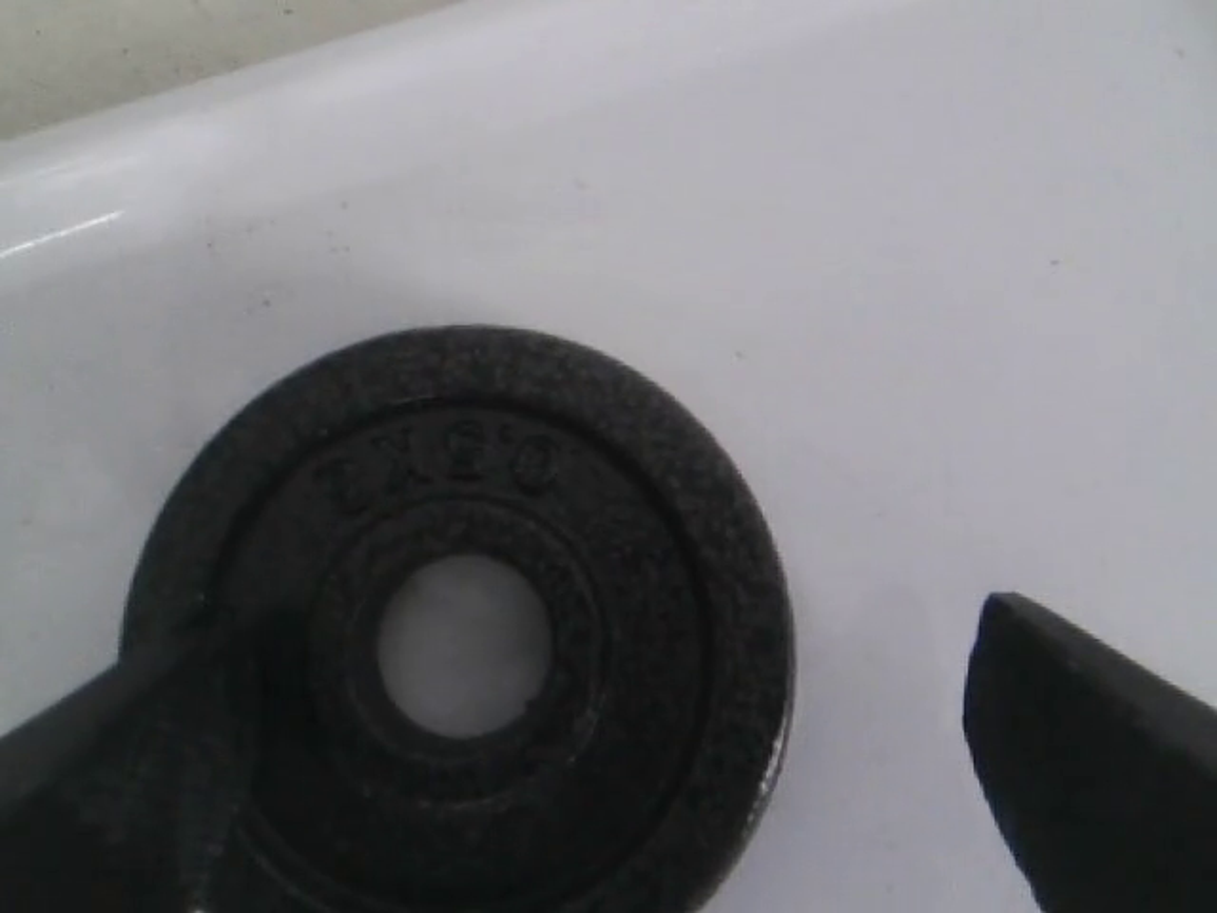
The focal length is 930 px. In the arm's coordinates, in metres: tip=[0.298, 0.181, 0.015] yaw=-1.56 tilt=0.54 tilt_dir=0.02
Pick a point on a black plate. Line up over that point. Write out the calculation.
Black plate: at (628, 478)
Spot straight below the gripper: (617, 679)
Error right in the picture ≈ 0.001 m
Error up in the picture ≈ 0.025 m
Picture right, in the arm's axes = (cos(yaw), sin(yaw)) = (cos(-1.56), sin(-1.56)) = (0.011, -1.000)
Picture up, in the arm's axes = (-sin(yaw), cos(yaw)) = (1.000, 0.011)
Move = error right · picture right + error up · picture up = 0.001 · (0.011, -1.000) + 0.025 · (1.000, 0.011) = (0.025, -0.001) m
Target = tip + move = (0.298, 0.181) + (0.025, -0.001) = (0.323, 0.180) m
Length of the move = √(0.025² + (-0.001)²) = 0.025 m
Already lined up (within 0.02 m)? 0.025 ≥ 0.02, so no
